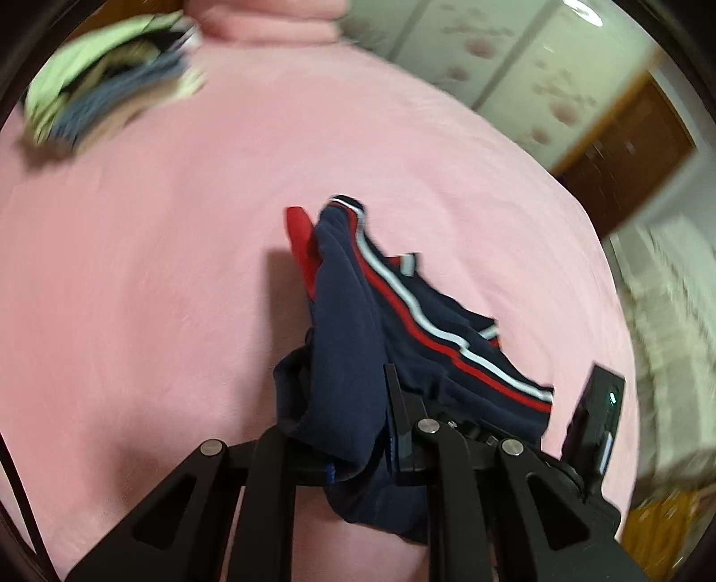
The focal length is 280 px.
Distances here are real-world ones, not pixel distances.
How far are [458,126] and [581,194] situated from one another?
225.7 centimetres

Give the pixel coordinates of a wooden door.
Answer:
[636,147]

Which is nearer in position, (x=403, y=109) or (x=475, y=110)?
(x=403, y=109)

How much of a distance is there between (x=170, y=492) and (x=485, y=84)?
2175 mm

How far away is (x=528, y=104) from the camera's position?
1.236 metres

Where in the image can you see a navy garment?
(354, 313)

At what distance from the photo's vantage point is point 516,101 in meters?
1.268

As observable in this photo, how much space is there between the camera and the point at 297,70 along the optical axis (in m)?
0.427

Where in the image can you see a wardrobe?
(515, 80)

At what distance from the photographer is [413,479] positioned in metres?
0.065

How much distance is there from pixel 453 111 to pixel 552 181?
55.8 cm

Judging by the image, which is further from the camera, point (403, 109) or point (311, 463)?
point (403, 109)

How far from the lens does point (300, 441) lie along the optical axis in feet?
0.245

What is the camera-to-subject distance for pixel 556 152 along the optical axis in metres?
1.375

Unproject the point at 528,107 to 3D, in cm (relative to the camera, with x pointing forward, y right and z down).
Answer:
(125.1, 118.2, -132.9)

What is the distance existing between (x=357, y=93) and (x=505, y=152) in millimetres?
531

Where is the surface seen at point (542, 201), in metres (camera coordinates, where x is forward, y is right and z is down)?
(0.557, 0.482, -0.259)

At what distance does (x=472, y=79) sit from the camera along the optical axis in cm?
130.1

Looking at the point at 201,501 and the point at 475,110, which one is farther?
the point at 475,110

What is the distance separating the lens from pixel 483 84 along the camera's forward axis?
129.2 centimetres

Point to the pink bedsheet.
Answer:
(179, 268)
